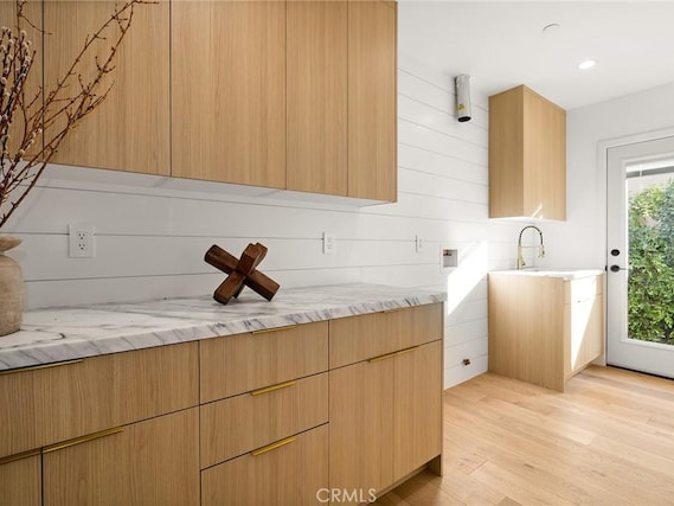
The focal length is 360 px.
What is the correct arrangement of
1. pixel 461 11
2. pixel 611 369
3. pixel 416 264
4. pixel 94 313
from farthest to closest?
pixel 611 369
pixel 416 264
pixel 461 11
pixel 94 313

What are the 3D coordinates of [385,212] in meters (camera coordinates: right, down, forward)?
(0.33, -0.27, 2.44)

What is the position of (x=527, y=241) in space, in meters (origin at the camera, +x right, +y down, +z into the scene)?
(1.98, -0.12, 3.74)

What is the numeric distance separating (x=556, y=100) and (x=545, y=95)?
0.19 metres

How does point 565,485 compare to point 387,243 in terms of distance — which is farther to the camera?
point 387,243

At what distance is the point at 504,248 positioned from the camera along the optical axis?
3.45m

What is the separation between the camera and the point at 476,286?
10.3 ft

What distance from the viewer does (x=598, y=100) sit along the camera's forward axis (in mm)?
3313

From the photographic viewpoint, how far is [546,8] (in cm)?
207

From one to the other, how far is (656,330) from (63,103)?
4.26 m

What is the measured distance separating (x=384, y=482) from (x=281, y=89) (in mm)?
1746

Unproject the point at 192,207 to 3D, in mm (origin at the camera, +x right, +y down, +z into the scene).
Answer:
(-648, -202, 1647)

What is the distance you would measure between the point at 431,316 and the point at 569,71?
2.40 m

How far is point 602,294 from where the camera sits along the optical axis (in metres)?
3.34

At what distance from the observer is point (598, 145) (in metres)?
3.36

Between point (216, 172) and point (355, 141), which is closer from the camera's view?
point (216, 172)

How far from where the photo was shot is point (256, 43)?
58.6 inches

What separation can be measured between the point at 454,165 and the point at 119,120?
243 centimetres

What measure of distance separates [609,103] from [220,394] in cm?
403

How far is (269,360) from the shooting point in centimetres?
120

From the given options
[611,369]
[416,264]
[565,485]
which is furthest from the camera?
[611,369]

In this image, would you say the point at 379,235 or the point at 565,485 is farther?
the point at 379,235

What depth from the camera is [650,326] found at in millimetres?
3129
